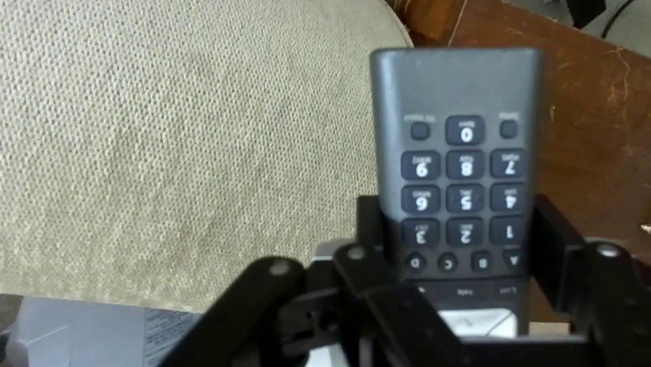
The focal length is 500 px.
shallower of the bench at (646, 139) and the remote at (459, 176)	the remote
the surface at (121, 298) depth estimate	36.9 cm
lens-to-surface at (135, 278) distance	35.3 cm
the bench at (646, 139) to the remote at (459, 176) dist	60.6 cm
